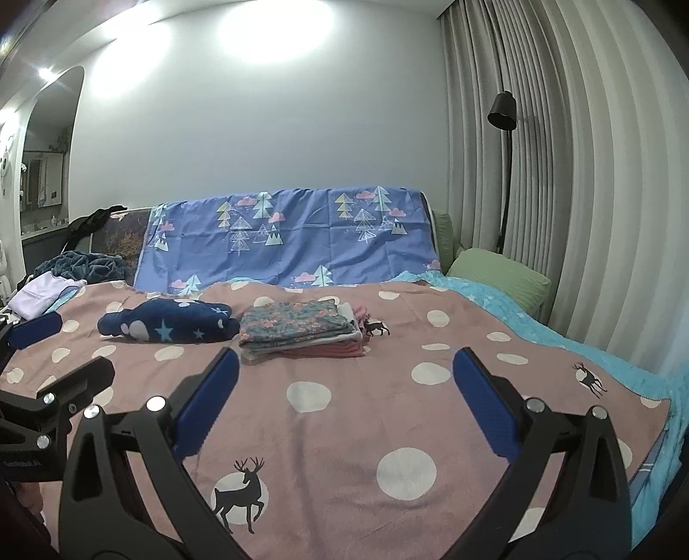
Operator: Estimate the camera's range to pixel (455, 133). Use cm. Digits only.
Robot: 135.8
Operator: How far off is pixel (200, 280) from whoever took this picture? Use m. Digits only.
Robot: 1.063
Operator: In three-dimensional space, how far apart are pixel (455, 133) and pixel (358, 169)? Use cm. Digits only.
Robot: 67.5
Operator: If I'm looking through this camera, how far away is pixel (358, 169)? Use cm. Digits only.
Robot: 137.1
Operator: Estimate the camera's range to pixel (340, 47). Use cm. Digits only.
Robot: 117.2
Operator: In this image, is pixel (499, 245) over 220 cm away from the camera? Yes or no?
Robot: no
